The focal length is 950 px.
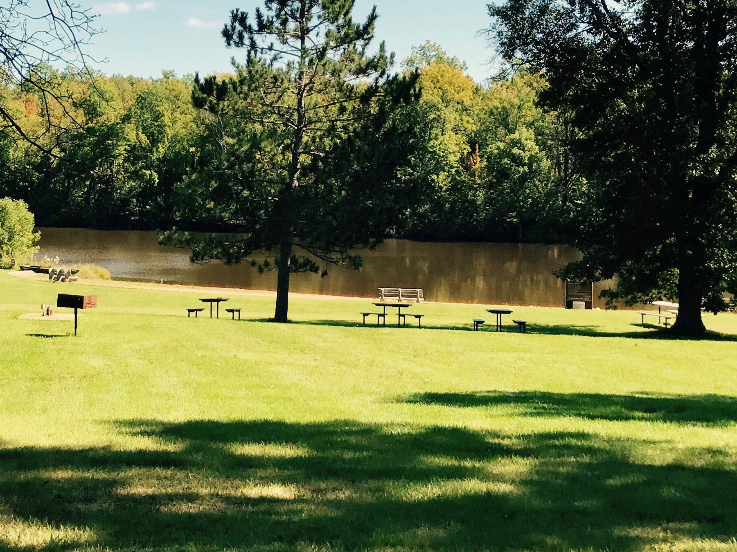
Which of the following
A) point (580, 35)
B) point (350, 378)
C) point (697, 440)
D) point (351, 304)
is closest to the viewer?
point (697, 440)

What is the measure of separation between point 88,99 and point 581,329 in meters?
23.2

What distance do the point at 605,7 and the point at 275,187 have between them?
11642 mm

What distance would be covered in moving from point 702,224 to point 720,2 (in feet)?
19.6

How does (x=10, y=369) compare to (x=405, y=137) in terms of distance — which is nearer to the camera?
(x=10, y=369)

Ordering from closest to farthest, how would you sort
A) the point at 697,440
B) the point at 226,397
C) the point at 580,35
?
the point at 697,440, the point at 226,397, the point at 580,35

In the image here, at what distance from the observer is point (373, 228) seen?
103 ft

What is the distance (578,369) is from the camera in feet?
54.0

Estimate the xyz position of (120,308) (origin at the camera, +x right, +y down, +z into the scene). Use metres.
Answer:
(-8.65, 1.09, 32.73)

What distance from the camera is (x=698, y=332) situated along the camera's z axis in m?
27.1

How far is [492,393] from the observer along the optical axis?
508 inches

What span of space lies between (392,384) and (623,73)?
1635 cm

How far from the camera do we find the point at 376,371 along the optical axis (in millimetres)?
15134

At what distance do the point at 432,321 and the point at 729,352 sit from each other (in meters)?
10.7

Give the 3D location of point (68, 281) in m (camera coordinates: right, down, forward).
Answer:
(-13.08, 0.24, 40.63)

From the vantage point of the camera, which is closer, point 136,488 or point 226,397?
point 136,488

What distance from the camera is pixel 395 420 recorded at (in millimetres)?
10233

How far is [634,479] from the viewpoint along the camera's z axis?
24.9 ft

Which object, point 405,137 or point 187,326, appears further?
point 405,137

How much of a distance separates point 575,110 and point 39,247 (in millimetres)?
44536

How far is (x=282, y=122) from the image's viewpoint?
3132cm

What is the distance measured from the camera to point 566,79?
87.4 ft

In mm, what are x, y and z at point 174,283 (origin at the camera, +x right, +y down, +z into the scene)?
(-9609, 314, 46668)
